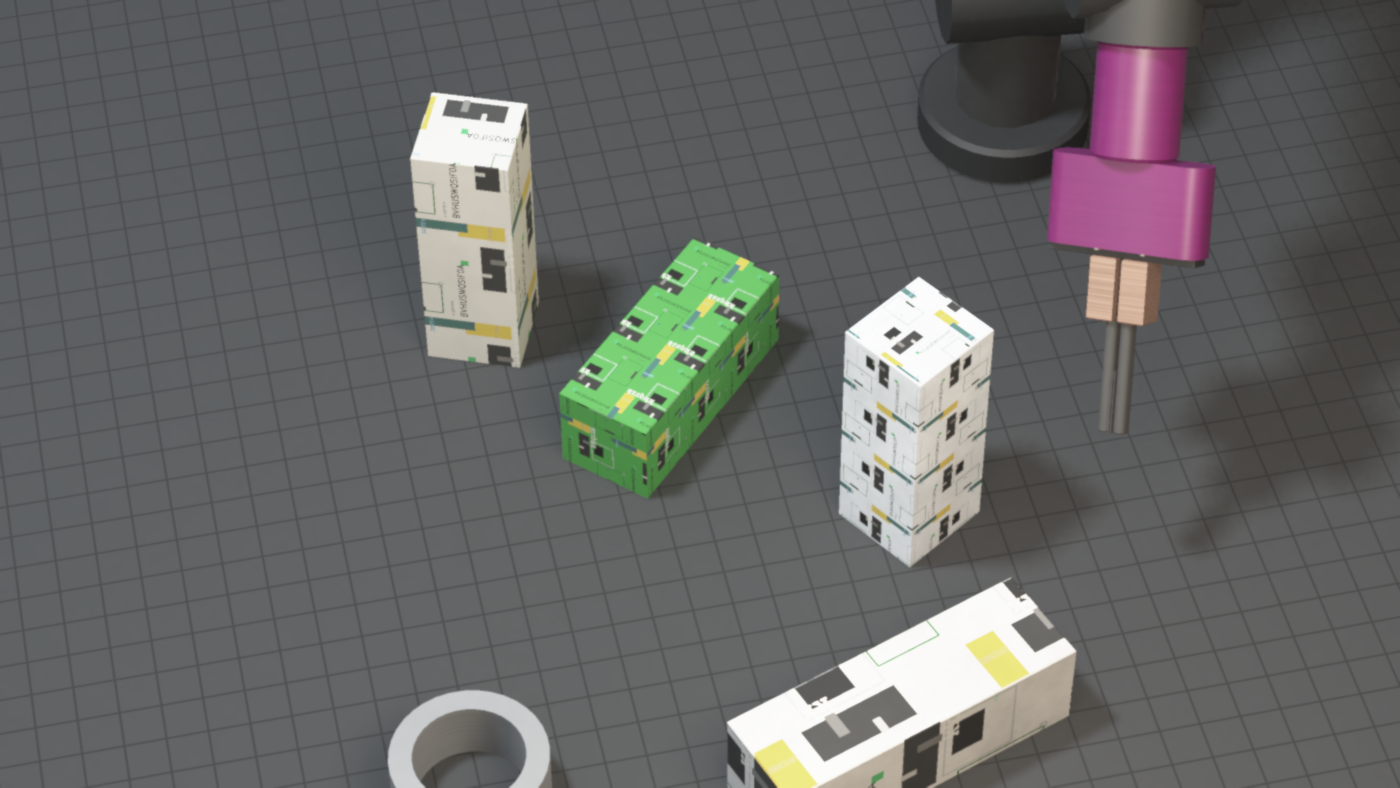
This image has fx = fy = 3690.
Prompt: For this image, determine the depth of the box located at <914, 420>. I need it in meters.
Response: From the lens, the box located at <914, 420> is about 2.49 m away.

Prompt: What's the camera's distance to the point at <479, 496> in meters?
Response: The point at <479, 496> lies at roughly 2.65 m from the camera.

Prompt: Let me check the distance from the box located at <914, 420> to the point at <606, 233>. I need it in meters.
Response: The estimated distance from the point at <606, 233> to the box located at <914, 420> is 0.42 m.

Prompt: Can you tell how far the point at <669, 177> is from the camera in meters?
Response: The point at <669, 177> has a depth from the camera of 2.86 m.

